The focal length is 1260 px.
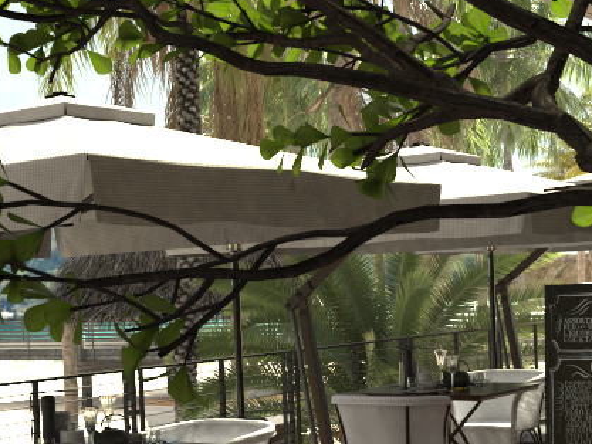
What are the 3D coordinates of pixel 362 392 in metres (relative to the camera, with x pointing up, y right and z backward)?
(-1.09, 0.42, -8.08)

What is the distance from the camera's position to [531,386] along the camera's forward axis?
8.26 metres

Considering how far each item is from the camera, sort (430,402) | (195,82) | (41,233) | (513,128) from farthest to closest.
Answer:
(513,128) > (195,82) > (430,402) > (41,233)

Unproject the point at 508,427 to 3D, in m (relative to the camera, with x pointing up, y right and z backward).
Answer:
(-1.37, 1.40, -8.54)

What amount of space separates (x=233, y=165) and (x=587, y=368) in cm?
292

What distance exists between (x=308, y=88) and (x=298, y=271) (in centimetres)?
4808

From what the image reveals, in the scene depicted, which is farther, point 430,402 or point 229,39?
point 430,402

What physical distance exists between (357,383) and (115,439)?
4.64 metres

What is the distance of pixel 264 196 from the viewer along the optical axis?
15.1 ft

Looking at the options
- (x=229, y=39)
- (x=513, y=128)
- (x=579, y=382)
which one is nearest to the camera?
(x=229, y=39)

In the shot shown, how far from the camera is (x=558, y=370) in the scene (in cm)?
666

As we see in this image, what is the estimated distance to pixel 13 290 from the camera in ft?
2.69

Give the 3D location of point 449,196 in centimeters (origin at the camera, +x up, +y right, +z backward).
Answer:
(13, 81, -692)

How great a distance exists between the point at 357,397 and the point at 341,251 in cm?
671

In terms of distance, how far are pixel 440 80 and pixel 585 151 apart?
178mm

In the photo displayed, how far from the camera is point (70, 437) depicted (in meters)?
5.36

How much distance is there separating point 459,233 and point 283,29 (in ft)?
19.2

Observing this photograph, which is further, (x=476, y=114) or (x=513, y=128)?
(x=513, y=128)

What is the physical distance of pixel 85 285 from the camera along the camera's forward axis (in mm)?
777

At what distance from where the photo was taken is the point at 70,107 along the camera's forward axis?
5066 millimetres

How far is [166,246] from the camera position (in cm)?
662

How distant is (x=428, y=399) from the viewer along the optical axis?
7.37 metres
